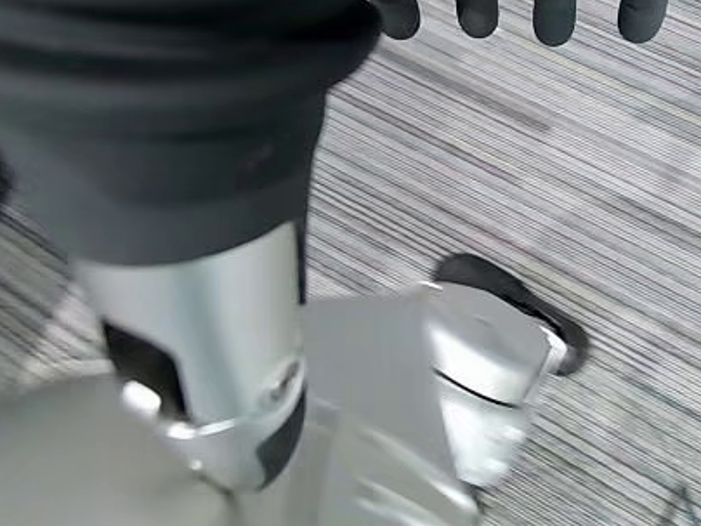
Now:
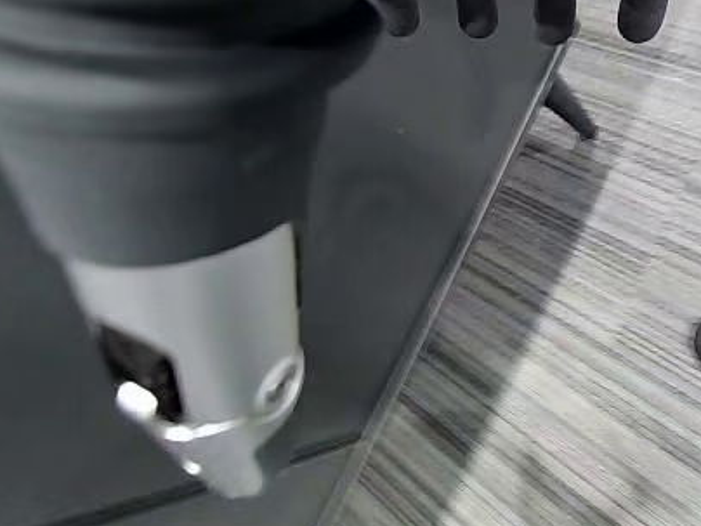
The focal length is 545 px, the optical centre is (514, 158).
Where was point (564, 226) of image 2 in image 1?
hidden
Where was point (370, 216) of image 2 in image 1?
out of view
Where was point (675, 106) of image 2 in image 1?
out of view
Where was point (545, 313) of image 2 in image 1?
hidden
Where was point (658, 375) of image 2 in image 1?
hidden
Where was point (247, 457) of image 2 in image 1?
on the gripper
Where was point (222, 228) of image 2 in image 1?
on the gripper
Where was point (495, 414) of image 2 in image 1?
hidden
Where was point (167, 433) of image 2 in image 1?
on the gripper
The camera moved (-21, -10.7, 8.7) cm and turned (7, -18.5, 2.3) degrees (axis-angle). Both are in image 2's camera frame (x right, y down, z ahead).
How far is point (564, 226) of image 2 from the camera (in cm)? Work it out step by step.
Same point in image 1: hidden, so can't triangulate
Depth ~ 66.6 cm
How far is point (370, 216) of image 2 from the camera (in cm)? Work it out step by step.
Same point in image 1: out of view, so can't triangulate
Depth ~ 34.6 cm
